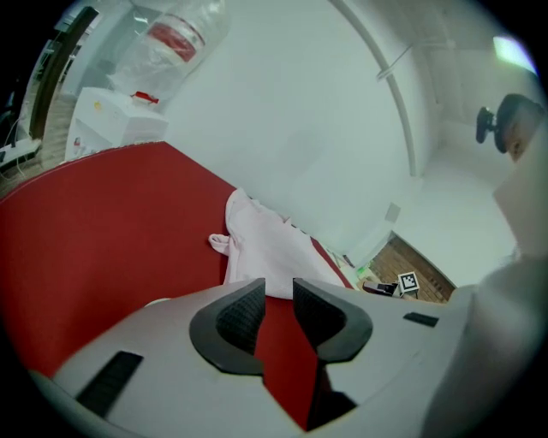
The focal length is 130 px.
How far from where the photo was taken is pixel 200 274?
17.6cm

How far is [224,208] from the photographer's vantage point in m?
0.399

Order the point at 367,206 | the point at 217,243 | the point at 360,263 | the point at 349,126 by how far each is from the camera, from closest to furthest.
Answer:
1. the point at 217,243
2. the point at 349,126
3. the point at 367,206
4. the point at 360,263

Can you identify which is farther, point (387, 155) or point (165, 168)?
point (387, 155)

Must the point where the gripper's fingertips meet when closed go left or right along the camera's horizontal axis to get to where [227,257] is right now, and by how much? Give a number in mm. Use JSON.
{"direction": "left", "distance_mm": 107}

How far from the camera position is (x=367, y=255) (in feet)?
4.355

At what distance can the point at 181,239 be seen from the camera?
0.645ft

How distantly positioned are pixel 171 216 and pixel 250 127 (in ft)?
1.736

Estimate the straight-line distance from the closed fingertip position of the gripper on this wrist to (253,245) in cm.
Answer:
22.5

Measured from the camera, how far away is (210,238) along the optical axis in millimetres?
240

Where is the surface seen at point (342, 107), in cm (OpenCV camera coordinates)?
(39.2, -64.4, 57.5)

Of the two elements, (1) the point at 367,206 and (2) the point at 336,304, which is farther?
(1) the point at 367,206

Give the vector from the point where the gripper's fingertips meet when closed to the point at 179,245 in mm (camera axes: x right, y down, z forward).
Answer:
(-169, -6, 74)

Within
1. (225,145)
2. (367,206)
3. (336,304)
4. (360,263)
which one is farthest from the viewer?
(360,263)

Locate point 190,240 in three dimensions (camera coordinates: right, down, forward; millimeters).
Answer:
(-156, 45, 209)

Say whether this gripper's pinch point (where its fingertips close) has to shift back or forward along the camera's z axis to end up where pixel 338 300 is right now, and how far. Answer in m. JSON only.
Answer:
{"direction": "back", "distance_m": 0.042}

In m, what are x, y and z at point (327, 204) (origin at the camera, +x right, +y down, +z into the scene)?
(0.375, -0.085, 0.908)

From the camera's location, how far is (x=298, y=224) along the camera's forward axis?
0.913 meters

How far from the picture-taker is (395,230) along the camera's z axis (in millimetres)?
1208

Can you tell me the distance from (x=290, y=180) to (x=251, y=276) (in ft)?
1.986

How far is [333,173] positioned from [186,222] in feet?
2.771

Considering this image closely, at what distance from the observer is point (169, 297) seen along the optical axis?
0.379ft

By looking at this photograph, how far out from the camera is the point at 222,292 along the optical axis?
3.14 inches

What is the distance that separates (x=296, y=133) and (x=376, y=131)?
67.7 centimetres

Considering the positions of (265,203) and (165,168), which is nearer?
(165,168)

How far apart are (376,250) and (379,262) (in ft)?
0.550

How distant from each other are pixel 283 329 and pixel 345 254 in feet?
4.857
